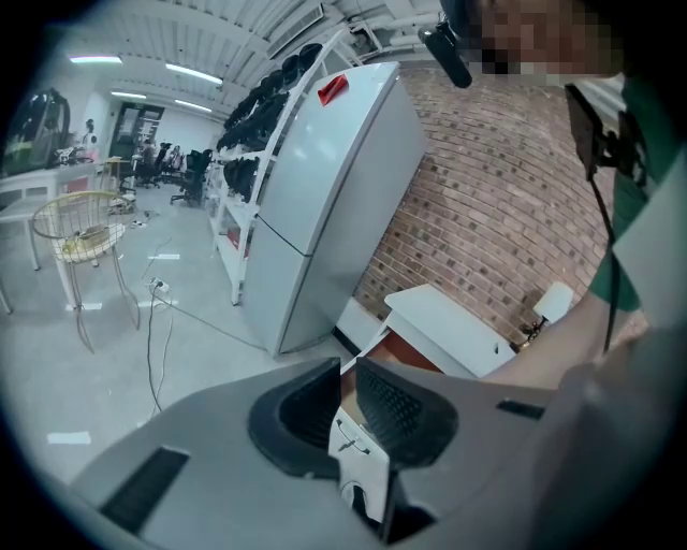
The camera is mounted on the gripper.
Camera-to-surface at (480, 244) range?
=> 712 millimetres
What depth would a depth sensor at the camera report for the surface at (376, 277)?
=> 1097 millimetres
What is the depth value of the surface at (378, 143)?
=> 529 millimetres
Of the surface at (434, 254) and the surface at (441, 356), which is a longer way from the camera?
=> The surface at (434, 254)
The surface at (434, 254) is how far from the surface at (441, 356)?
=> 655 millimetres
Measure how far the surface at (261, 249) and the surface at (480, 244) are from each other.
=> 1175 millimetres
